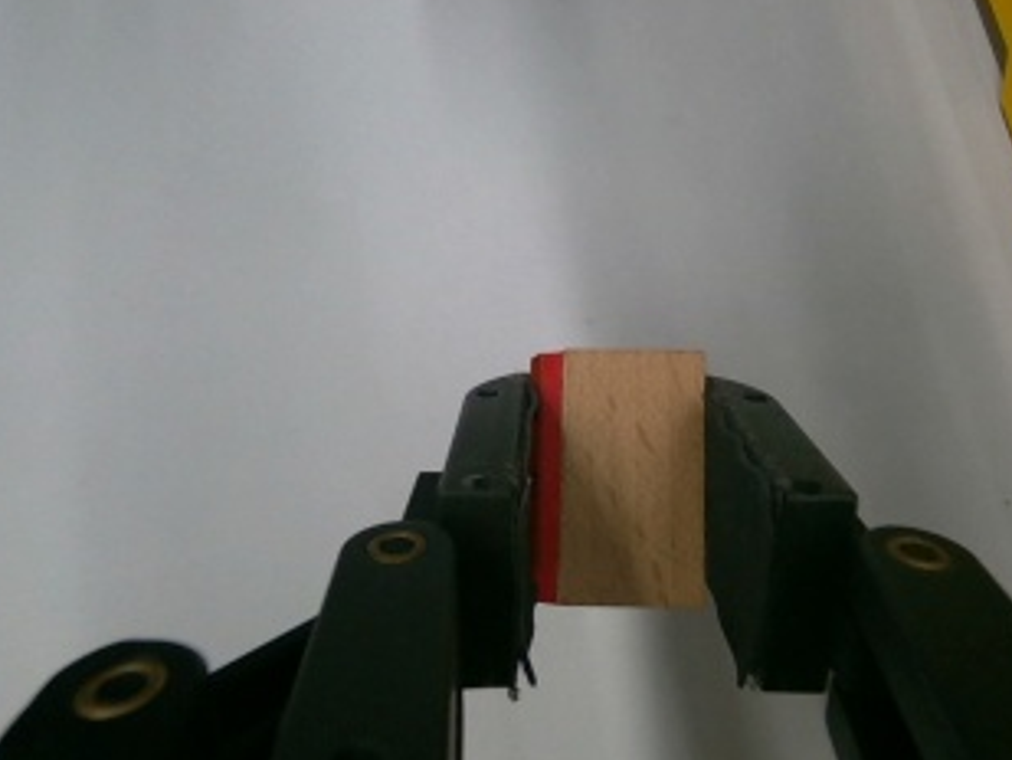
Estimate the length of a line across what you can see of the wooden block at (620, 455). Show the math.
True span ≈ 2.8 cm
Opposite edges: (620, 352), (620, 604)
Span in pixels = 604 - 352 = 252 px
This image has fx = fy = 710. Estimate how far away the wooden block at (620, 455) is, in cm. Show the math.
Depth = focal length · true span / span in pixels = 710 · 2.8 / 252 = 7.9 cm
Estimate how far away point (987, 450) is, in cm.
16.6
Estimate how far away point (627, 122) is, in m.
0.185
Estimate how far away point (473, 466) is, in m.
0.073
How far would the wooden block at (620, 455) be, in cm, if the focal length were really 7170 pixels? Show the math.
Depth = focal length · true span / span in pixels = 7170 · 2.8 / 252 = 79.7 cm
